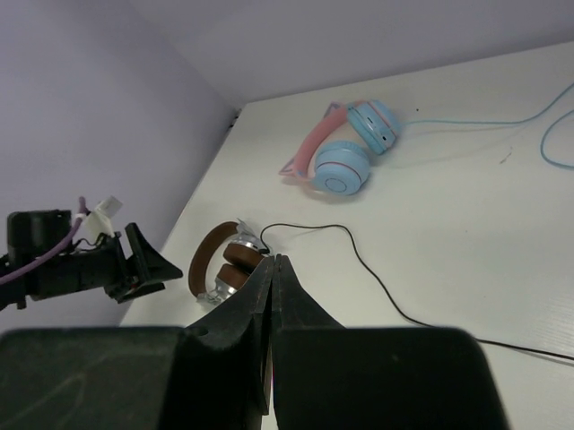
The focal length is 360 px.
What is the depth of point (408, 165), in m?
0.508
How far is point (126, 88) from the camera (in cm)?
78.3
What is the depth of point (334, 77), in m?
0.703
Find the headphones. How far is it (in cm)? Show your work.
Position in the image: (342, 161)
Edge pixels: (314, 187), (380, 101)
Size in pixels = √((380 - 314)² + (187 - 101)²) = 108 px
Actual size ≈ 15.6 cm
Distance from the camera = focal length × actual size / size in pixels = 360 × 15.6 / 108 = 52.0 cm
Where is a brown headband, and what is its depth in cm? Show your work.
Position in the image: (224, 230)
Edge pixels: (190, 290), (226, 222)
Size in pixels = √((226 - 190)² + (290 - 222)²) = 77 px
Actual size ≈ 13.8 cm
Distance from the camera = focal length × actual size / size in pixels = 360 × 13.8 / 77 = 64.5 cm
